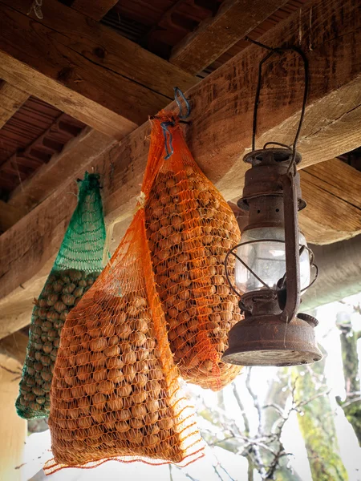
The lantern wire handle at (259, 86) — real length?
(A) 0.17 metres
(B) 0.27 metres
(A) 0.17 metres
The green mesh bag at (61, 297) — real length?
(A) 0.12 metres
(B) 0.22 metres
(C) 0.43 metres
(C) 0.43 metres
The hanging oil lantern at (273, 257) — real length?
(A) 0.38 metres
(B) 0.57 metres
(A) 0.38 metres
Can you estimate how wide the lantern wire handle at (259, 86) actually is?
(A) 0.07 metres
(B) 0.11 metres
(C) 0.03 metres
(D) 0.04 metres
(A) 0.07 metres
